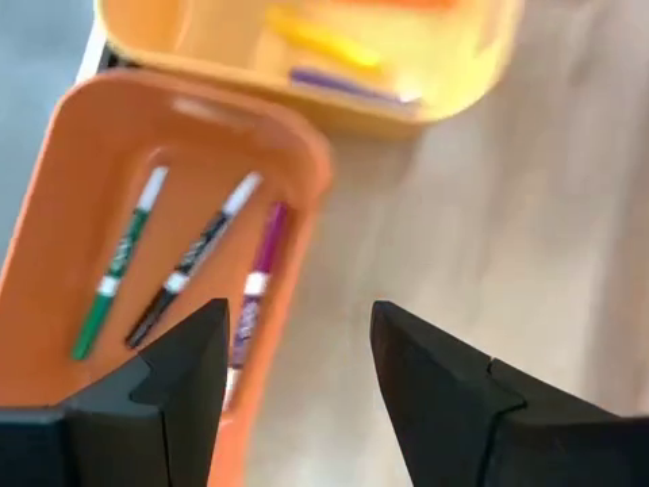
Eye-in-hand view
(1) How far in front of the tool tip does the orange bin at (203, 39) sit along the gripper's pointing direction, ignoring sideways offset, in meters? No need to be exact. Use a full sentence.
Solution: Moving straight along its axis, the tool tip reaches the level of the orange bin at (203, 39) after 0.23 m.
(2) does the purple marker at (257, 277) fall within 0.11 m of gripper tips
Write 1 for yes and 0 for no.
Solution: 0
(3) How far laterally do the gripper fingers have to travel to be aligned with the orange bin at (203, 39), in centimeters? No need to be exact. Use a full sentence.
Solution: The arm's lateral step to align the jaws with the orange bin at (203, 39) is 5 cm to the left.
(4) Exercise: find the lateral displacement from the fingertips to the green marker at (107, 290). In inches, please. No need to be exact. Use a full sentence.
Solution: To be in line with the green marker at (107, 290), the fingertips should slide 4 in to the left.
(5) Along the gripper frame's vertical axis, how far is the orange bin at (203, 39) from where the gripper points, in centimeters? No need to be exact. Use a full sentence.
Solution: The gripper's vertical error to the orange bin at (203, 39), expressed in its own frame, is 9 cm up.
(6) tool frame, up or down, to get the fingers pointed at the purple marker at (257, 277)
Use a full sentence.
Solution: To aim directly at the purple marker at (257, 277), the end effector must shift, in its own frame, down.
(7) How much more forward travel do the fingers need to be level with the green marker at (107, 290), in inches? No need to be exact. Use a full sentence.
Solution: The gripper's remaining advance to be level with the green marker at (107, 290) is 6 in.
